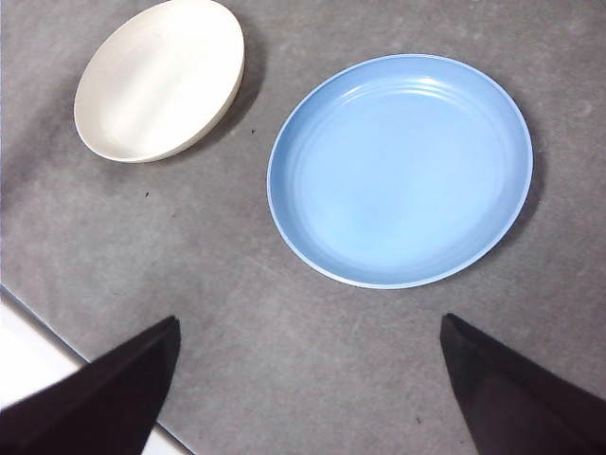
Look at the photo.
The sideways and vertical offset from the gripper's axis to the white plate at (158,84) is sixteen centimetres to the left and five centimetres up.
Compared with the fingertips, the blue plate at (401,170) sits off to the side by seven centimetres to the right.
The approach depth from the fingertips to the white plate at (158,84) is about thirty-nine centimetres.
